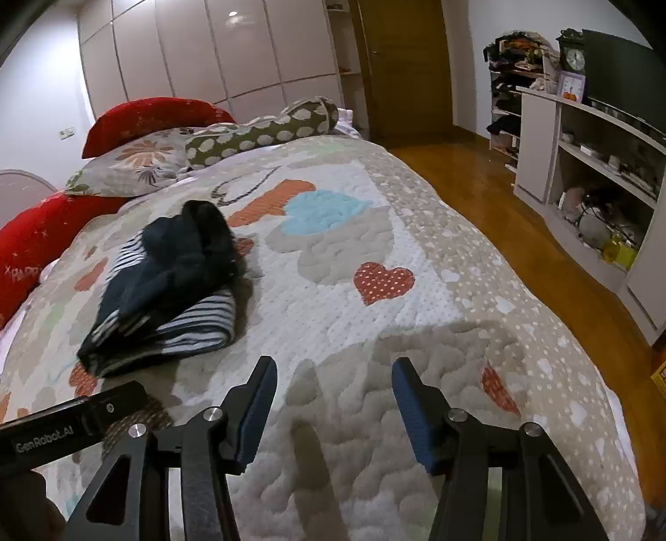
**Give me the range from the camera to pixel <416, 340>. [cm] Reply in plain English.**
That's 15.4 cm.

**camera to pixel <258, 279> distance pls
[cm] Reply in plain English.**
21.8 cm or so.

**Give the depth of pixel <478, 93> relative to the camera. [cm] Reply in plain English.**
I'd estimate 187.2 cm.

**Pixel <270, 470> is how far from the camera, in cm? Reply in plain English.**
10.2 cm from the camera.

